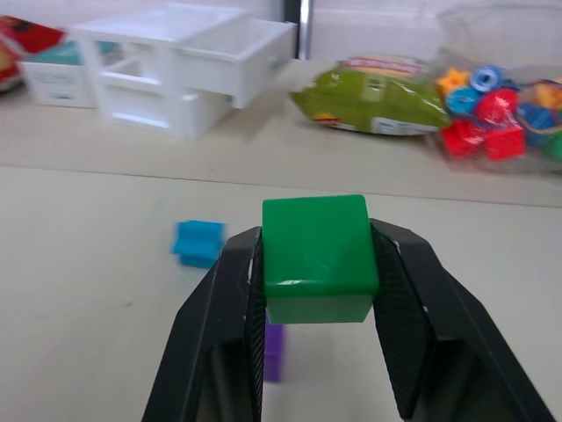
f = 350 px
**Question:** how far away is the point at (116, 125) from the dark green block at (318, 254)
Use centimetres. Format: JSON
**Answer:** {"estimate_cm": 41.9}

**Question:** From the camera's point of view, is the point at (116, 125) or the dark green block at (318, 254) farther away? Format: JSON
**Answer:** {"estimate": "point at (116, 125)"}

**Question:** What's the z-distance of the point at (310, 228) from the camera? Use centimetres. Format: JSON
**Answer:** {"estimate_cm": 9.1}

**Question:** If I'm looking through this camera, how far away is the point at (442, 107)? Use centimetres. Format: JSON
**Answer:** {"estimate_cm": 36.2}

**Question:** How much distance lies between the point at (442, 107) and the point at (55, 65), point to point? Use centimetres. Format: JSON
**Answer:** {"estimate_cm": 47.7}

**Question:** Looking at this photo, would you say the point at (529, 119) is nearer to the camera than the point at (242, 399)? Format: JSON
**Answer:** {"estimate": false}

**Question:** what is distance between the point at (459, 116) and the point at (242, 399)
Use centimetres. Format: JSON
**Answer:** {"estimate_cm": 37.6}

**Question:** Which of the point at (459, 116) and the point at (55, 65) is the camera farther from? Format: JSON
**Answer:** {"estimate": "point at (55, 65)"}

